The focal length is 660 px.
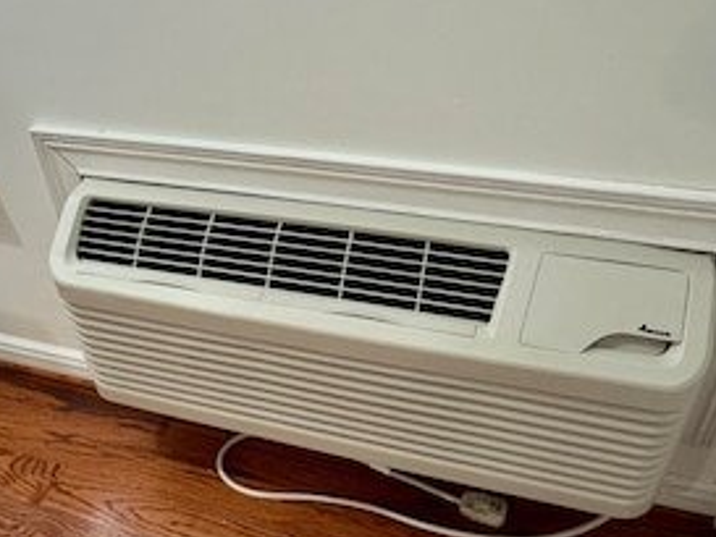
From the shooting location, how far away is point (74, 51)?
3.44 ft

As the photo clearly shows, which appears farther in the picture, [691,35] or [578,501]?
[578,501]

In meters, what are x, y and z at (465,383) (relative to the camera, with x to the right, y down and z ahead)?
(0.15, 0.17, 0.99)

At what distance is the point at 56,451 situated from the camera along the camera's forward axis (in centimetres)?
148

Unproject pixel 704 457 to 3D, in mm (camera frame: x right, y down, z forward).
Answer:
(606, 330, 1247)

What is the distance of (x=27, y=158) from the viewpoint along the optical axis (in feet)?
4.05

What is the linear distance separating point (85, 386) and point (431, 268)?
1.05 meters

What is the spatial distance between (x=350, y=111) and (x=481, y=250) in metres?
0.29

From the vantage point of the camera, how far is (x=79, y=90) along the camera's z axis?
1098 millimetres

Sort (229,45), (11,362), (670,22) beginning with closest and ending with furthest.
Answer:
(670,22) → (229,45) → (11,362)

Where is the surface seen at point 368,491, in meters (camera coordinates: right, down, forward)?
(0.01, 0.45, 1.38)

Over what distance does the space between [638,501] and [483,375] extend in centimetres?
33

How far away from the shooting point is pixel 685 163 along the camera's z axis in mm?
919

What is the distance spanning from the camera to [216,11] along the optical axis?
3.11 feet

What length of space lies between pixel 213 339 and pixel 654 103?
0.74 metres

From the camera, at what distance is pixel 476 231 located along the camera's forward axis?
1.01 meters

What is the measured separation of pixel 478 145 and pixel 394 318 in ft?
0.93

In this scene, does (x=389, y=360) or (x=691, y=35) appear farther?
(x=389, y=360)

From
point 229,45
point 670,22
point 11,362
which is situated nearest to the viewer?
point 670,22

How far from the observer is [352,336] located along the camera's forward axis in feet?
3.24

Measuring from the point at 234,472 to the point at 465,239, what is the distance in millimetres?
759

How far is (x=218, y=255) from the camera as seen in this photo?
1.07 m
